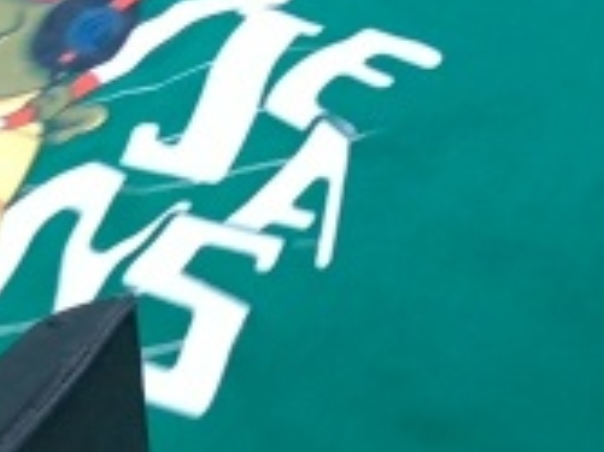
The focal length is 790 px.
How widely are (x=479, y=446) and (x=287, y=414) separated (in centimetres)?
3.7

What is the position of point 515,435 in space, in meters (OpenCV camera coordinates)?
(0.040, 0.039, 0.142)

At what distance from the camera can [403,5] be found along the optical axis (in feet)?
0.754

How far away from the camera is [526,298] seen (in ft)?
0.532

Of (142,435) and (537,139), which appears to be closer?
(142,435)

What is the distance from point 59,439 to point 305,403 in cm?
8.2

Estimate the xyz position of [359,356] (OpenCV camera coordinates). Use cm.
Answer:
(1.2, 2.6, 15.5)

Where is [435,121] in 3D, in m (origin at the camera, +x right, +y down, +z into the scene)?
(0.034, -0.026, 0.198)

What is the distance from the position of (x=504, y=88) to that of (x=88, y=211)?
0.356 feet

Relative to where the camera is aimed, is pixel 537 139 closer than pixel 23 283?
No

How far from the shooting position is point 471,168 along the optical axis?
18.7 centimetres

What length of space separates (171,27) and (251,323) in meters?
0.102

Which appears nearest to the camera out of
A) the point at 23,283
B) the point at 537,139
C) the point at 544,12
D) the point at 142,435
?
the point at 142,435

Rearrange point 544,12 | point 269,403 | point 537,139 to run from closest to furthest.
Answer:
1. point 269,403
2. point 537,139
3. point 544,12

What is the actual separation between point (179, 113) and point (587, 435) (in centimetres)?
12.4

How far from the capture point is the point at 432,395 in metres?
0.149

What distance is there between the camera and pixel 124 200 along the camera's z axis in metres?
0.184

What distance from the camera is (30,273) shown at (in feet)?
0.566

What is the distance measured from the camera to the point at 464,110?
0.200 m

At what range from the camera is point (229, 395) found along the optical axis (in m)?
0.151

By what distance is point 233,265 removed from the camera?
0.171 metres

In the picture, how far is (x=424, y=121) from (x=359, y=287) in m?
0.054
